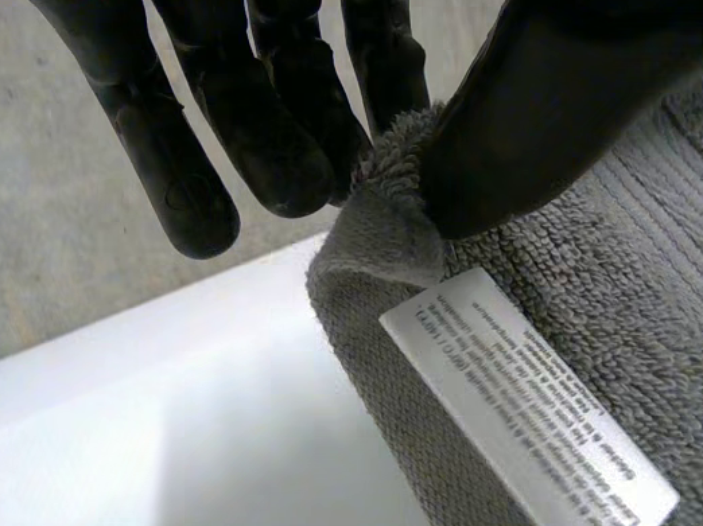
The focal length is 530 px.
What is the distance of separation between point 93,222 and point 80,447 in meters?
0.252

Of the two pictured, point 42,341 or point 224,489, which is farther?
point 42,341

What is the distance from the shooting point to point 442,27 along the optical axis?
507 millimetres

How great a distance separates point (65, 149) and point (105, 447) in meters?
0.290

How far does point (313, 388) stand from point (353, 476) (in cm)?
6.5

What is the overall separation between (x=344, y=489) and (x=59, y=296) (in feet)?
1.263

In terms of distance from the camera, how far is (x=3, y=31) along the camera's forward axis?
1.353ft

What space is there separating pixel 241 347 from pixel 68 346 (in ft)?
0.672

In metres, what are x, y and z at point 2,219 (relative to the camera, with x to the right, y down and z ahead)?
(-0.293, -0.036, 0.443)

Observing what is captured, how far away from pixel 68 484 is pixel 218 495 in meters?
0.086

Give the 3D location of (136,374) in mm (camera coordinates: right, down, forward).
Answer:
(-132, 68, 327)

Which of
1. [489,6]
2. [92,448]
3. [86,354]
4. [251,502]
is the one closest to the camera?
[251,502]

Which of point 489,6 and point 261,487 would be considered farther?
point 489,6

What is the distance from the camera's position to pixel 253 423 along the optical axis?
0.774ft

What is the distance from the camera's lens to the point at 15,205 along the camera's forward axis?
443mm

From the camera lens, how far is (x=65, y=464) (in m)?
0.253

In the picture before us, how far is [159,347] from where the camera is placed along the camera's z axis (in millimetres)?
360

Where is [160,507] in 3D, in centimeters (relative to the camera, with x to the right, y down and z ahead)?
(-7.2, 9.3, 20.2)

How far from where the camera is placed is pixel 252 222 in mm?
501

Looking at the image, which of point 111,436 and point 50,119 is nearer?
point 111,436

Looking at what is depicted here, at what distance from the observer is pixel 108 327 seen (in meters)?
0.447

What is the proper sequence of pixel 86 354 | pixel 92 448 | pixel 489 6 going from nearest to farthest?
pixel 92 448, pixel 86 354, pixel 489 6

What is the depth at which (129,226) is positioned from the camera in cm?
47.2
